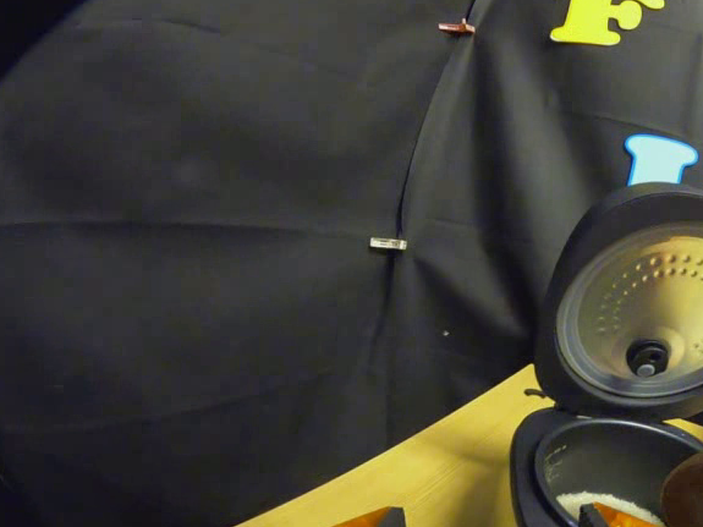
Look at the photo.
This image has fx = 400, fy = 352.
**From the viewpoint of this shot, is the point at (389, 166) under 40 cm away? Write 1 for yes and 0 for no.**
0

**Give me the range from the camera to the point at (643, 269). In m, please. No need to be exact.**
0.24 m

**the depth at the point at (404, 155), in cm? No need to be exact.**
96 cm

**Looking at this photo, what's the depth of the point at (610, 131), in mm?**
703 mm

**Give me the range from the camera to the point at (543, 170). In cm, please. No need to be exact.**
80 cm

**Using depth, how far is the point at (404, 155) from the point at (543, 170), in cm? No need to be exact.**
34 cm

